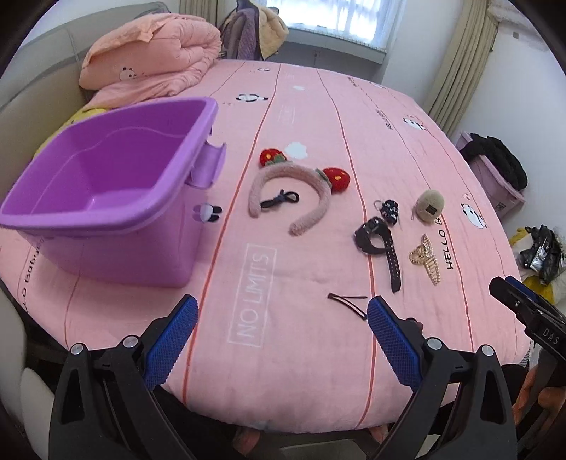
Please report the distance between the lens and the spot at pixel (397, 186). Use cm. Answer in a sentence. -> Along the camera's viewing axis, the spot at pixel (397, 186) is 48.6 cm out.
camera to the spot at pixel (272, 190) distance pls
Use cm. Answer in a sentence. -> The spot at pixel (272, 190) lies at roughly 41.6 cm from the camera.
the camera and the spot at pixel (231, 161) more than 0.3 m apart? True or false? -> True.
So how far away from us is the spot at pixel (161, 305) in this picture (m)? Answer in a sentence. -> From the viewpoint of this photo, the spot at pixel (161, 305) is 0.259 m away.
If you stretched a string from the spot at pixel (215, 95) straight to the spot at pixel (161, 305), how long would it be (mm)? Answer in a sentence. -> The direct distance between the spot at pixel (215, 95) and the spot at pixel (161, 305) works out to 811 mm.
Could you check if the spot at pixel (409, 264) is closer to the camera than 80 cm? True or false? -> True.
